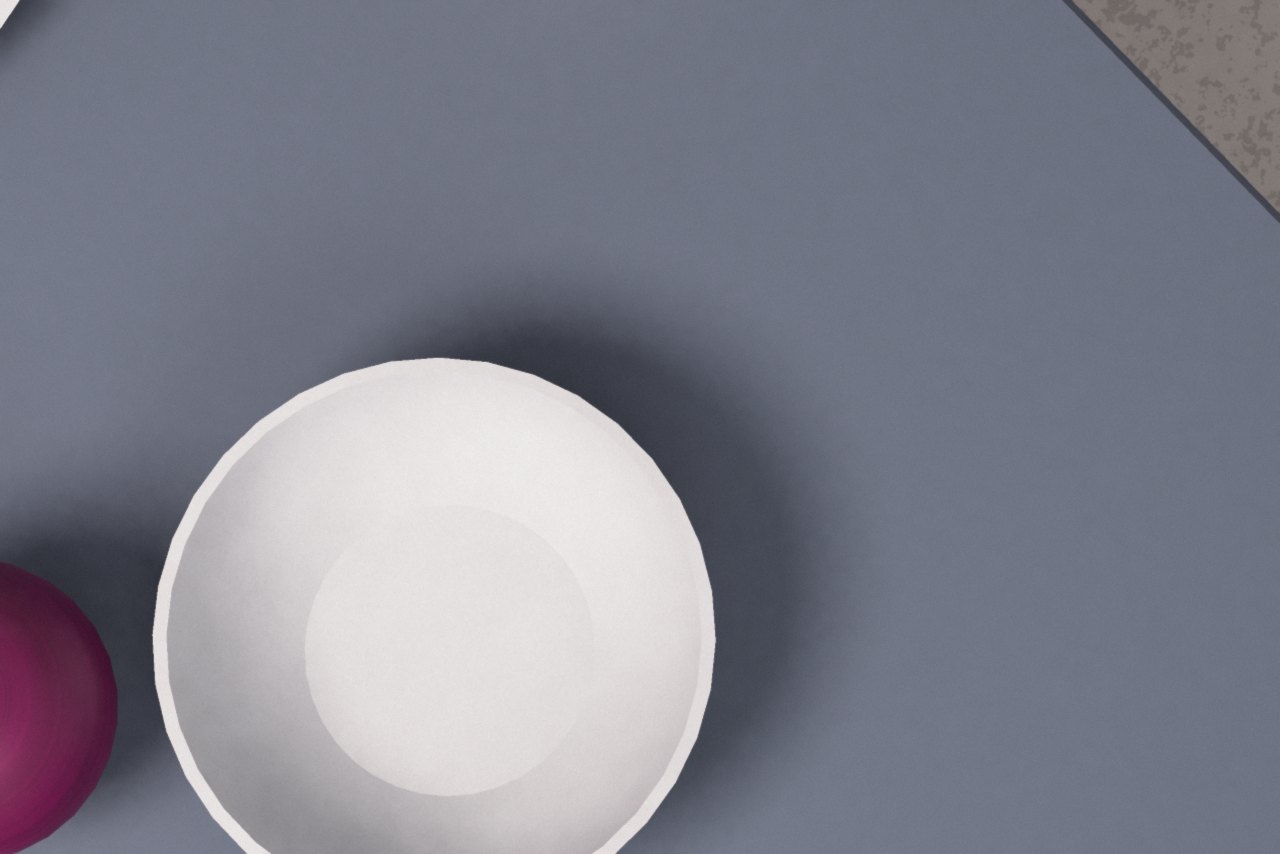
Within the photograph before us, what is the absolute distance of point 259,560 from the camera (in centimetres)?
94.6

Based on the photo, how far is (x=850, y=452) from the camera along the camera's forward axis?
955mm

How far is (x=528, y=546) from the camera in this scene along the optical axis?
3.125 ft

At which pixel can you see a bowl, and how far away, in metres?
(434, 622), 0.952 metres

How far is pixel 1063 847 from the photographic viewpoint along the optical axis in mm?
940

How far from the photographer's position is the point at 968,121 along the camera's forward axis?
3.159ft

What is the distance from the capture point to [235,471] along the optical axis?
929mm

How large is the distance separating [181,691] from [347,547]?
0.180 feet

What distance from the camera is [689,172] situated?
966 millimetres

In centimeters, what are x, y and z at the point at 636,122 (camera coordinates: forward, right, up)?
(96.8, -0.1, 7.0)

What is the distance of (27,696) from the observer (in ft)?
2.947

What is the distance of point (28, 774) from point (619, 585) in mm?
139

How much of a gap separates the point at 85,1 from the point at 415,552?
15.2 cm

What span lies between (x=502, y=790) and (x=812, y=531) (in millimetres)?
91

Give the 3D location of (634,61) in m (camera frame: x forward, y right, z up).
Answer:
(0.970, -0.001, 0.084)
